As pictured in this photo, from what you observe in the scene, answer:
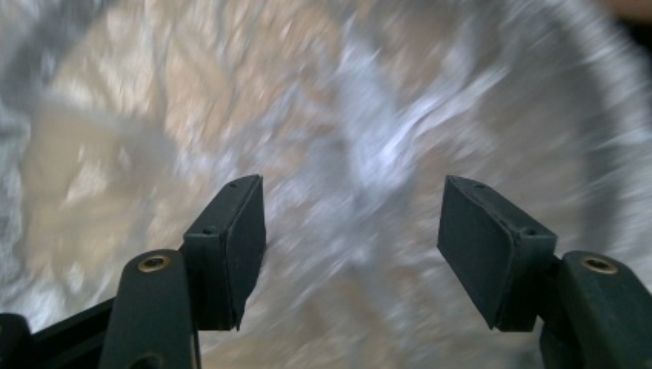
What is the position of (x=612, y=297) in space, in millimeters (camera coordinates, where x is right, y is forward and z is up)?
(51, 59, -20)

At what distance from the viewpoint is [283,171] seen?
0.191 m

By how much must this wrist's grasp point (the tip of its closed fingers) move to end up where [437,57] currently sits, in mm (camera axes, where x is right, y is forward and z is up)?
(55, 78, 81)

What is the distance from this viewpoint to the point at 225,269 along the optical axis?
0.074 metres

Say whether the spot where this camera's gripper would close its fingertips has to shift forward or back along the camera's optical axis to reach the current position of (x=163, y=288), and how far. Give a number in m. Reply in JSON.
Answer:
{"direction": "back", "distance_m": 0.050}

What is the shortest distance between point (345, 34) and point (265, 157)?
0.086 metres

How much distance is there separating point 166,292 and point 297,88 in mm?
154

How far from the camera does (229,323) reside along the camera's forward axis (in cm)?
7.7

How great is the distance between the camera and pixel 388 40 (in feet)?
0.632

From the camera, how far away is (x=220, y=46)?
188 millimetres

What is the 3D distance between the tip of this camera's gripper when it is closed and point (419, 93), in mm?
109

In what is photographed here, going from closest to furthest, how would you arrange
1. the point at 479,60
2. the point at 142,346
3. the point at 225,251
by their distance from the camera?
the point at 142,346
the point at 225,251
the point at 479,60

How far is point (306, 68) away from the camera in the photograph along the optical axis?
0.641 feet

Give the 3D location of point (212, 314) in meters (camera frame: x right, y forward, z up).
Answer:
(-0.026, 0.076, -0.030)

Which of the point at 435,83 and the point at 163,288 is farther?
the point at 435,83

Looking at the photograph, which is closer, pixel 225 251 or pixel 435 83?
pixel 225 251

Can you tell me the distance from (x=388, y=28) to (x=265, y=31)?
71 millimetres

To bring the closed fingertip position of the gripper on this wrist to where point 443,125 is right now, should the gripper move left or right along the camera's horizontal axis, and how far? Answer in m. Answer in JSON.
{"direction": "right", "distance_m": 0.058}

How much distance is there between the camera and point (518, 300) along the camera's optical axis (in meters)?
0.074

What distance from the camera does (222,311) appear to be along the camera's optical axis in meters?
0.076

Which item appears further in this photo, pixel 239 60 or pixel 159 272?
pixel 239 60

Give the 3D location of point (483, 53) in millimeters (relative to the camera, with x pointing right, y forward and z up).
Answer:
(89, 188, 75)

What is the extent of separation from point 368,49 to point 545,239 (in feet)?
0.501

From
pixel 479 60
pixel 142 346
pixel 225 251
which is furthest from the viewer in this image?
pixel 479 60

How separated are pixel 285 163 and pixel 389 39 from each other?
0.094m

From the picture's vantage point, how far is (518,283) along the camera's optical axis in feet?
0.241

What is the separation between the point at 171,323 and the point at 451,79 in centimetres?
18.6
